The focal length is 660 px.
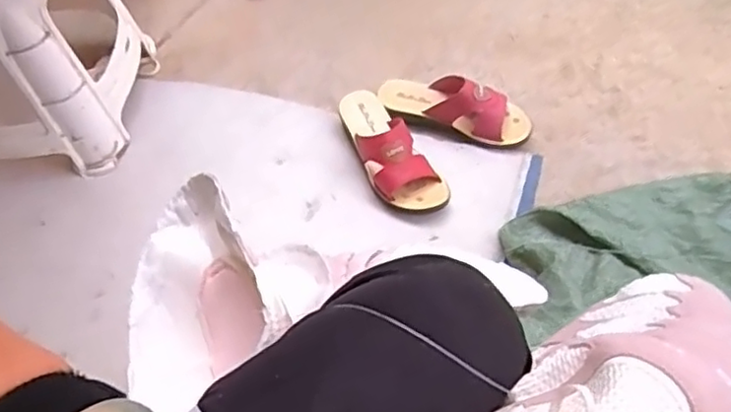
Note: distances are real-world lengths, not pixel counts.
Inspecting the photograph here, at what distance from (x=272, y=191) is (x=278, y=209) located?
0.033 meters

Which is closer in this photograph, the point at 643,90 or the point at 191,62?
the point at 643,90

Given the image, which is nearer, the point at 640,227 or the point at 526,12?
the point at 640,227

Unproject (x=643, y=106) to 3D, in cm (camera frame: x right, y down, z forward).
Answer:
(42.4, -15.1, 100.0)

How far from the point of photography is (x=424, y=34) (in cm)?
116.0

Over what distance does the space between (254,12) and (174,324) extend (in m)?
0.822

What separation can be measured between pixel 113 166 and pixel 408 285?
752 millimetres

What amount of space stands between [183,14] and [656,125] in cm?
82.7

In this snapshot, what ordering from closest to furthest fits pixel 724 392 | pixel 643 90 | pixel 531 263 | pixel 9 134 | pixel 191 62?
pixel 724 392, pixel 531 263, pixel 9 134, pixel 643 90, pixel 191 62

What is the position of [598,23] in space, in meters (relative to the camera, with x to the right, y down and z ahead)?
(0.377, -0.296, 1.062)

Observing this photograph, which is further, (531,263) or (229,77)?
(229,77)

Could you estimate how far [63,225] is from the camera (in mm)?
947

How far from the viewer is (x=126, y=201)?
94.3 centimetres

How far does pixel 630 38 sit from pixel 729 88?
16.3 centimetres

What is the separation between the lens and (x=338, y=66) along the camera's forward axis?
1098 millimetres

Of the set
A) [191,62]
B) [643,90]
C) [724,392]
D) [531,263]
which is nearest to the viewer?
[724,392]

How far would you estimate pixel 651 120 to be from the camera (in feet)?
3.253

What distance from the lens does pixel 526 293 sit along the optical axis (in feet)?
2.200

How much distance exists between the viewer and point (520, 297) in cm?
66.7

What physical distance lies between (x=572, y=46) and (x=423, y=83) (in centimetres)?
25.2

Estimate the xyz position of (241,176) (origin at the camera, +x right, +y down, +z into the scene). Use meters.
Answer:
(-0.177, -0.042, 0.940)

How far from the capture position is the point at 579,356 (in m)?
0.346

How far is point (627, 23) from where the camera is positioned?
1.053 metres
